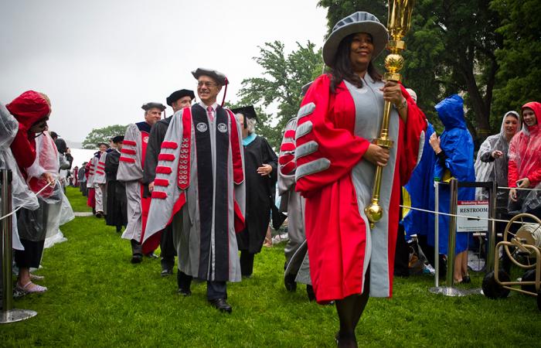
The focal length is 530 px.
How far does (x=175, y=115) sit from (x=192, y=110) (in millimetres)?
164

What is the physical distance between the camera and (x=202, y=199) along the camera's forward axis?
4965 millimetres

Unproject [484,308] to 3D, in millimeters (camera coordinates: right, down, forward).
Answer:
(2000, 1258, 4965)

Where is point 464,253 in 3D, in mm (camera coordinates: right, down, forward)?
(2323, 947, 6363)

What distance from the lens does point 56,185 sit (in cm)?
548

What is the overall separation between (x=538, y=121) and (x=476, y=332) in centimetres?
307

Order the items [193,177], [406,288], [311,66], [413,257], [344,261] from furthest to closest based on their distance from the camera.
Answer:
[311,66] → [413,257] → [406,288] → [193,177] → [344,261]

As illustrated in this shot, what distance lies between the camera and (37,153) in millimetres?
5496

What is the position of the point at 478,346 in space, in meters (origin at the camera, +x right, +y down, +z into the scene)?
(1.50, 1.24, 3.84)

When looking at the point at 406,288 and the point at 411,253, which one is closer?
the point at 406,288

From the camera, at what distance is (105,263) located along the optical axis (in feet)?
24.5

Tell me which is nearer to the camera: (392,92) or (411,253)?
(392,92)

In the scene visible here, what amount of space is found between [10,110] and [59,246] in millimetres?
4806

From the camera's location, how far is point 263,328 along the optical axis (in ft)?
13.9

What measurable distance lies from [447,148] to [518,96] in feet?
35.3

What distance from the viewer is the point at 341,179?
325cm

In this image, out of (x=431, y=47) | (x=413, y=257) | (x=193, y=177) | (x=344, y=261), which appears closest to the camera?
(x=344, y=261)

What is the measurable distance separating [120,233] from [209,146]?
700 cm

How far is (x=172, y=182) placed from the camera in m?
4.94

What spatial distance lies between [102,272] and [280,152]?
9.04 ft

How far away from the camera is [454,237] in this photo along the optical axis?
5.65m

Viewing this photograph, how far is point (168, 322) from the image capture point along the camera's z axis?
4340mm

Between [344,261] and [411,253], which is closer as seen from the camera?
[344,261]
